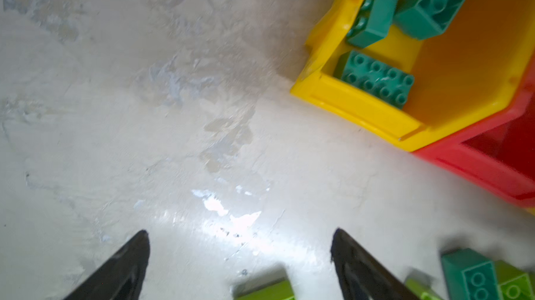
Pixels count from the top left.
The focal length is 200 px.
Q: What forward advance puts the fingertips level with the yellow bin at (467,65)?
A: ~8.8 cm
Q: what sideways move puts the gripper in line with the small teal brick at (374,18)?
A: right by 11.3 cm
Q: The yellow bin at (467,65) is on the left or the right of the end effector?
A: right
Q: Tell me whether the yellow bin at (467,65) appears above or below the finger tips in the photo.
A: above
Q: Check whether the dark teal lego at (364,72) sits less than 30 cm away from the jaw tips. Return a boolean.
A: true
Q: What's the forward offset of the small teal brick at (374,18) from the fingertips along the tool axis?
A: ~12.1 cm
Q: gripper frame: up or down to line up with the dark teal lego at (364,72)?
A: up
